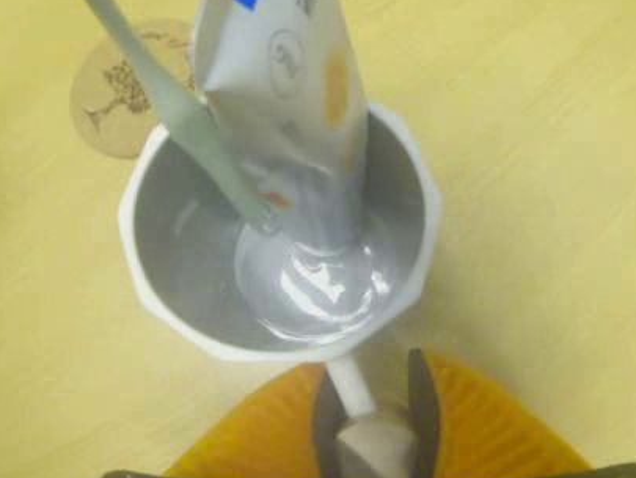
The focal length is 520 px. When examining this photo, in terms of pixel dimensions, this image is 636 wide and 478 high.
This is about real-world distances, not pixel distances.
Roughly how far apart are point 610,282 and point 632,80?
0.121m

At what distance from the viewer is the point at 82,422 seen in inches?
8.42

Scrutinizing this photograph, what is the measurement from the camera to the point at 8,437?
0.216 meters

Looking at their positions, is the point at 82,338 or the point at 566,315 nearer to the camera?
the point at 566,315

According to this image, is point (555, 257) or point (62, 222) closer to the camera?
point (555, 257)

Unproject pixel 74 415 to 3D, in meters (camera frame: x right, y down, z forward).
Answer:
(-0.117, 0.099, 0.215)

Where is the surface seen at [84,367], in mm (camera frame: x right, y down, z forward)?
(-110, 71, 220)

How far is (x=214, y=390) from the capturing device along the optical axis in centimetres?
21.0

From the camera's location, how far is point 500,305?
7.98 inches

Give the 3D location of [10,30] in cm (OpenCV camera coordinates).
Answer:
(-21.7, -15.3, 28.4)

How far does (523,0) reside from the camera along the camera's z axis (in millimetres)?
240

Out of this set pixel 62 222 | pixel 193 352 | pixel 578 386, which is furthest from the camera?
pixel 62 222

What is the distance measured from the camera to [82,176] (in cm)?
24.6

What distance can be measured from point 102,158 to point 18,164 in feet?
0.195

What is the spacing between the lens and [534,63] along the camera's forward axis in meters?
0.230

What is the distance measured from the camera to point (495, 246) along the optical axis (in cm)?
21.0

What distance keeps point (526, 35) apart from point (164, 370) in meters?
0.256

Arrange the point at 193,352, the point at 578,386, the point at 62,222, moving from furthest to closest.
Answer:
the point at 62,222 → the point at 193,352 → the point at 578,386

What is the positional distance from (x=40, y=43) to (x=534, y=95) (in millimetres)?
297

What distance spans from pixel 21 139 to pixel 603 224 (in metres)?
0.308

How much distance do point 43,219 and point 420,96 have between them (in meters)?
0.204

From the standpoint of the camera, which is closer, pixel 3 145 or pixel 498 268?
pixel 498 268

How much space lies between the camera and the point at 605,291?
0.197 metres
